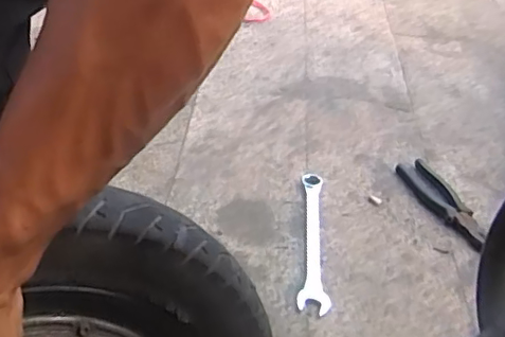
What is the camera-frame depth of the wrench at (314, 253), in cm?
83.1
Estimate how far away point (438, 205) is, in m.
0.905
